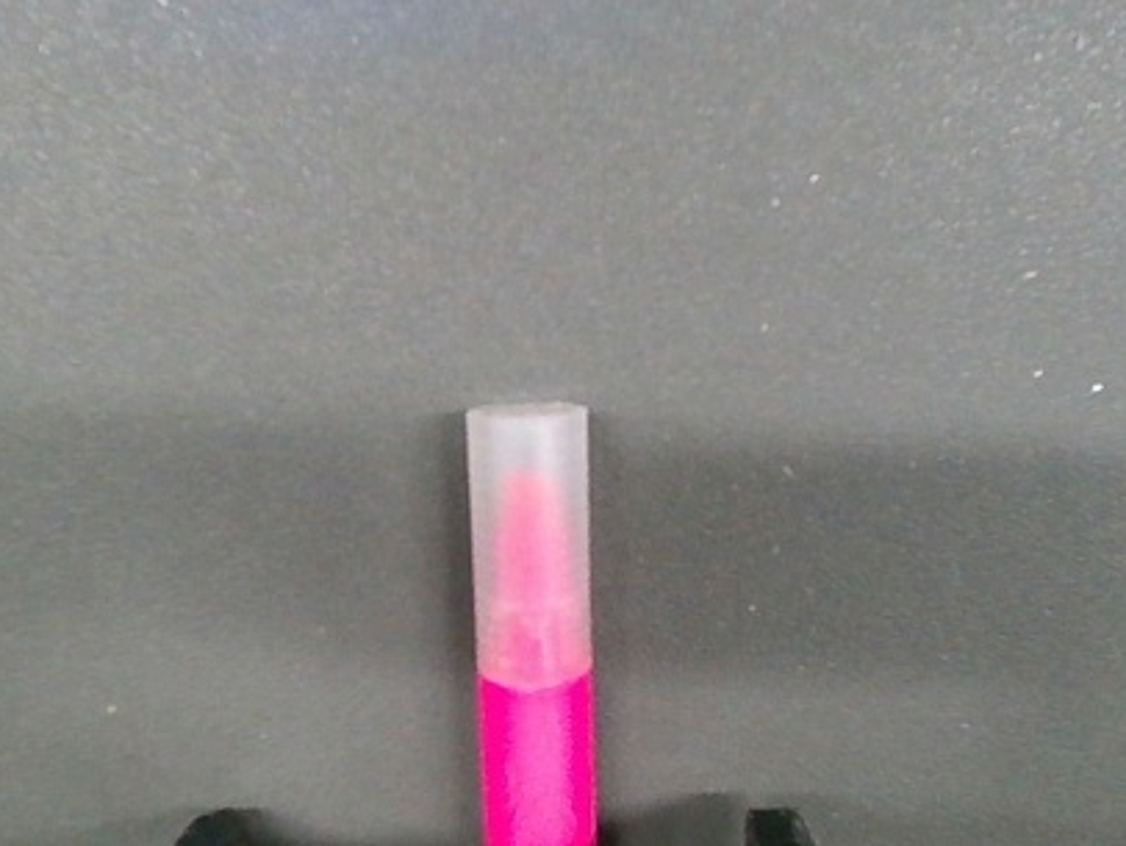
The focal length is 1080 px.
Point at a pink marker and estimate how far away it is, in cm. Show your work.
Location: (525, 447)
Opposite edges: (484, 778), (595, 775)
Size in the image = √((595 − 484)² + (778 − 775)²) = 111 px
True size ≈ 1.5 cm
Distance from the camera = focal length × true size / size in the image = 1080 × 1.5 / 111 = 14.6 cm
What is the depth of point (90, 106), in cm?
13.5
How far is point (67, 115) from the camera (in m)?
0.135
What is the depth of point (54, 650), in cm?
14.7
